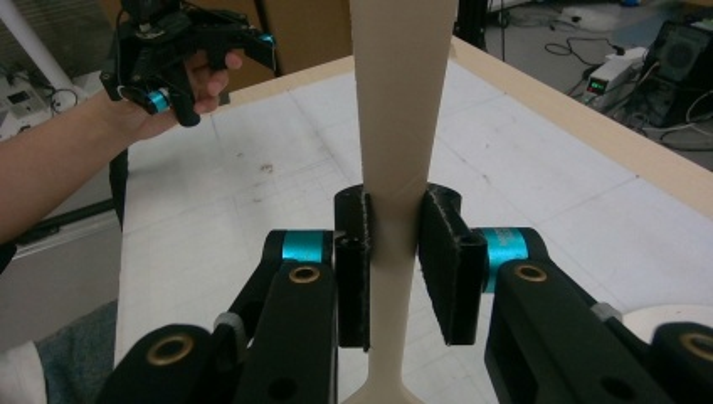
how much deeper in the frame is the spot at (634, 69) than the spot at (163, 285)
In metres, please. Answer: That's about 1.21 metres.
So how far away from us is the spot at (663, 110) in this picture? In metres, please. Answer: Somewhere near 1.37 metres.
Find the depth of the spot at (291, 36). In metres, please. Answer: It's about 1.79 metres away.
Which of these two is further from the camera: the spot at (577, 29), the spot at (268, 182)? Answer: The more distant is the spot at (577, 29).
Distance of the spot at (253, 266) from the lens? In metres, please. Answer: Estimated at 0.34 metres.
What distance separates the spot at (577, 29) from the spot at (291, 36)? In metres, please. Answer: About 1.68 metres apart.
